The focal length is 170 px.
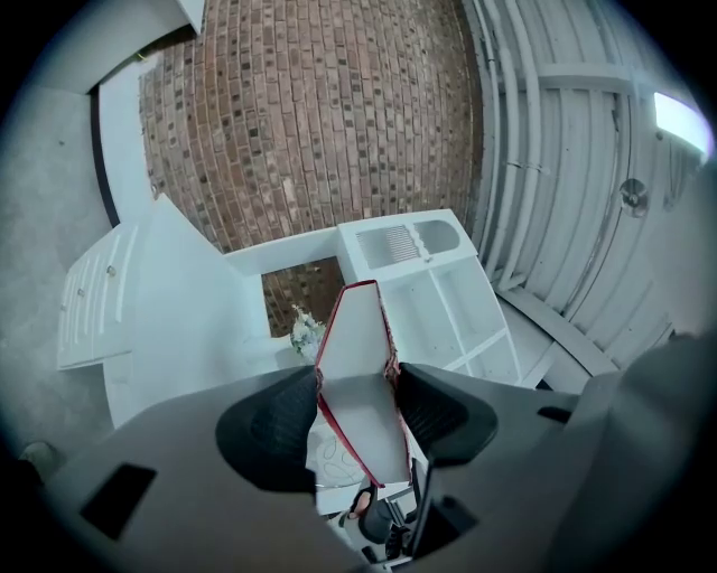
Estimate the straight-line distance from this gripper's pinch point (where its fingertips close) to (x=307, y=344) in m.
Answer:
0.566

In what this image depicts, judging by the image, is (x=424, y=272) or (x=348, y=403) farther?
(x=424, y=272)

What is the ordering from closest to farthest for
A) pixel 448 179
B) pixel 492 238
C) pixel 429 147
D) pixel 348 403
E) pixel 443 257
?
pixel 348 403 < pixel 443 257 < pixel 429 147 < pixel 448 179 < pixel 492 238

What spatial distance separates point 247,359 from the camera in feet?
1.938

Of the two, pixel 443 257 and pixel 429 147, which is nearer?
pixel 443 257

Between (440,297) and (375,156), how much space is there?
0.866 meters

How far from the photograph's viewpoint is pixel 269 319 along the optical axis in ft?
3.849

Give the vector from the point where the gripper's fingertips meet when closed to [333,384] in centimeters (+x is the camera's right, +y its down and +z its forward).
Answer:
(-2.3, 0.5, -2.0)

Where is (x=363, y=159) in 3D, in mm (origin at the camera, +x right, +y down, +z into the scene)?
(26, -723, 843)

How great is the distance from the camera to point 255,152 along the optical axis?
645 mm

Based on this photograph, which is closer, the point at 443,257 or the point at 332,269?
the point at 443,257

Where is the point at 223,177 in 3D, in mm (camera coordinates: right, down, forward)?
(-695, -555, 644)

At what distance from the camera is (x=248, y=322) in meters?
0.719

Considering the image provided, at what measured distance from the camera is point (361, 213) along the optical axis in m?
1.019

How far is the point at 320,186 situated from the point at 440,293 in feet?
2.734

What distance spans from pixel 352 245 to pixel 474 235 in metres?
1.464

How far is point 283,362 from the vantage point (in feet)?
3.252

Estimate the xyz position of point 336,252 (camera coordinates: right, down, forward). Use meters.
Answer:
(-0.124, -0.182, 0.926)

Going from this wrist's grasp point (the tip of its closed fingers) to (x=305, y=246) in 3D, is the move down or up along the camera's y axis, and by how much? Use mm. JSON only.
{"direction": "up", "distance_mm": 238}

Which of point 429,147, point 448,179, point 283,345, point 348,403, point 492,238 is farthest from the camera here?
point 492,238

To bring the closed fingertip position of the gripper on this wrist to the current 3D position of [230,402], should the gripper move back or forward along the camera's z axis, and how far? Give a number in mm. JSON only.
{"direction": "back", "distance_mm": 67}

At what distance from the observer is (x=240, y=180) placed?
2.259ft

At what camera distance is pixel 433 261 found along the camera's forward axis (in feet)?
2.423

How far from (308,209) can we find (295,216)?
0.281ft

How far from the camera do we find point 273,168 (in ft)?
2.357

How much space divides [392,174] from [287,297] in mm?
1075

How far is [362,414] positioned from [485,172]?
1853 millimetres
